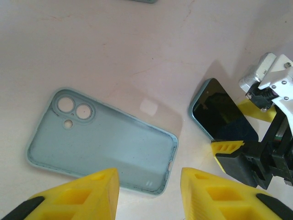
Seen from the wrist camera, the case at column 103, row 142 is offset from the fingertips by 0.047 metres to the left.
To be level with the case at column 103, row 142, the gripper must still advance 0.084 metres.
